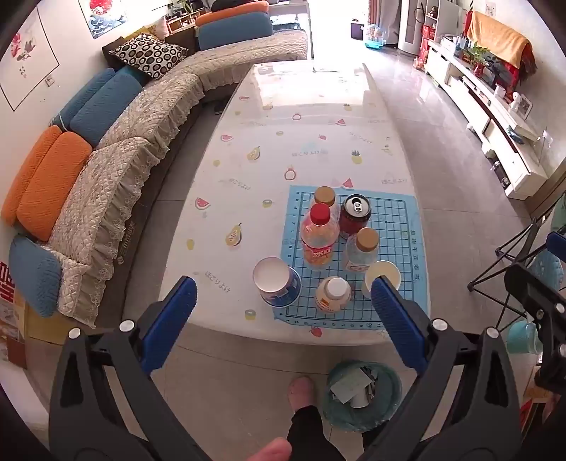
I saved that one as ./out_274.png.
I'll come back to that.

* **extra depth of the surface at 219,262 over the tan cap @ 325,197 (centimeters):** 12
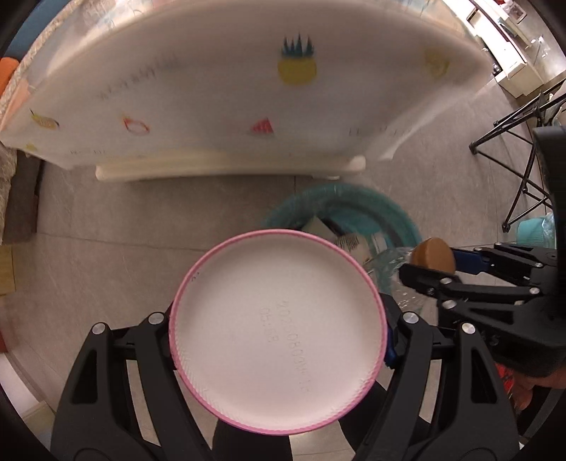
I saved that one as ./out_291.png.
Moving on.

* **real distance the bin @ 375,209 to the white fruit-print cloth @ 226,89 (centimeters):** 23
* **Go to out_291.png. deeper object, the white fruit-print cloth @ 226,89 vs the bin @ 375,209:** bin
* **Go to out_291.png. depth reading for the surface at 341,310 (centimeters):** 6
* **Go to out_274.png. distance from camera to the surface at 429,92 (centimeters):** 157
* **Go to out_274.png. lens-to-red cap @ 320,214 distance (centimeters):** 31
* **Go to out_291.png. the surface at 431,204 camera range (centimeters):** 53
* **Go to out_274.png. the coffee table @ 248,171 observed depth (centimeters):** 65
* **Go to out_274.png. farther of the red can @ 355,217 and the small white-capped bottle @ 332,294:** red can
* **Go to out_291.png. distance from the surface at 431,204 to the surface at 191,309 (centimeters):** 67
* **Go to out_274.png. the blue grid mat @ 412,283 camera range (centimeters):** 43
